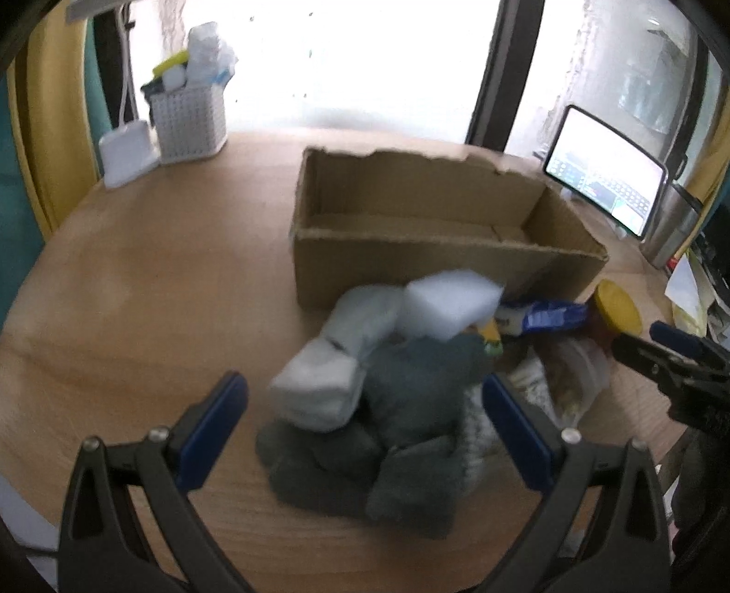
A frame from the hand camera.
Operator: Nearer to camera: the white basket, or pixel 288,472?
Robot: Pixel 288,472
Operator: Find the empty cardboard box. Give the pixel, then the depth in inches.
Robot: 411,256, 6 inches
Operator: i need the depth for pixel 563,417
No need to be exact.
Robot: 6 inches
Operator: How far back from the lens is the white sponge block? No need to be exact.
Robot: 5 inches
